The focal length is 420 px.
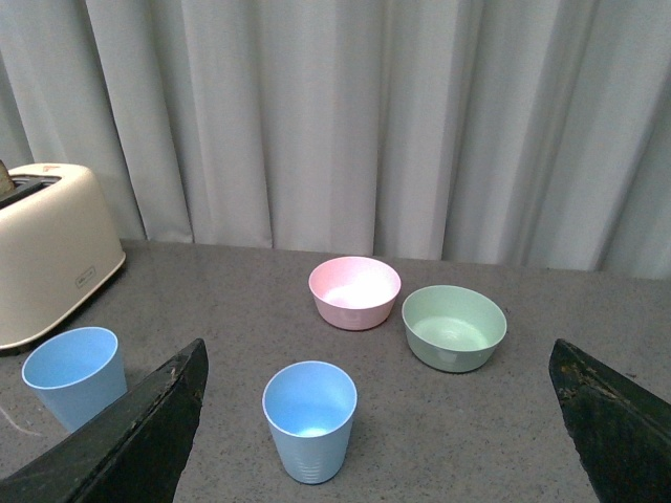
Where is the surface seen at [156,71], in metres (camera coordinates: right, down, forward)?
(-0.252, -0.260, 0.581)

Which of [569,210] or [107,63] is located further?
[569,210]

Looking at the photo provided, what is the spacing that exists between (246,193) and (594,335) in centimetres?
52.7

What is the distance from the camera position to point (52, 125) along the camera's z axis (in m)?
0.627

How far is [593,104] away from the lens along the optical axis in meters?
0.571

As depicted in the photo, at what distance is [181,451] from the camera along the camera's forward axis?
0.086 meters

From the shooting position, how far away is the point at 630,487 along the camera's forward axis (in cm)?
7.6

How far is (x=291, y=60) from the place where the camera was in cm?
55.8

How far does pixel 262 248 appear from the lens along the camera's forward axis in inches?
28.27

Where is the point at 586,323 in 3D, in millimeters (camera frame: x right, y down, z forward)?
(331, 88, 548)

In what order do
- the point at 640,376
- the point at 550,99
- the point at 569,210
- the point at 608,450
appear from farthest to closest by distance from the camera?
the point at 569,210 > the point at 550,99 > the point at 640,376 > the point at 608,450

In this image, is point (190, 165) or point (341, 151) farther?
point (190, 165)

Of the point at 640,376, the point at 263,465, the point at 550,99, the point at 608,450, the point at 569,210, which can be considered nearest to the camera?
the point at 608,450

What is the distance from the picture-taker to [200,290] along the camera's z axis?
0.609m

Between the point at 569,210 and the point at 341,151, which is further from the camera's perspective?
the point at 569,210

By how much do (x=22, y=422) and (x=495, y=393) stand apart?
485 mm

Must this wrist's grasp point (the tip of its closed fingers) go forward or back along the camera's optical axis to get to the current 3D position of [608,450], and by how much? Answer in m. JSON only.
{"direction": "back", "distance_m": 0.020}

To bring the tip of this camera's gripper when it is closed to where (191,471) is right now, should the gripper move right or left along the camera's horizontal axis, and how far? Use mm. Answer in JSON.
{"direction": "left", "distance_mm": 136}

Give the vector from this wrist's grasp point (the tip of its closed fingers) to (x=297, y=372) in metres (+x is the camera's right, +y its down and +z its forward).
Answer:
(-0.042, 0.081, 0.271)

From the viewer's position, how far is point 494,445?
0.390m

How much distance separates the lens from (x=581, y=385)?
8.7 cm

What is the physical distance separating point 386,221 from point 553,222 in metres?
0.270

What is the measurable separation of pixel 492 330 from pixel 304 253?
0.332m

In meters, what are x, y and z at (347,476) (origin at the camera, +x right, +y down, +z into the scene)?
(0.010, 0.193, 0.364)

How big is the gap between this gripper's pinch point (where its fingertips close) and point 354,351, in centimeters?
41.0

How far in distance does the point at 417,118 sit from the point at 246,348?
0.385m

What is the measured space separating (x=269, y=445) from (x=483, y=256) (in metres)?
0.471
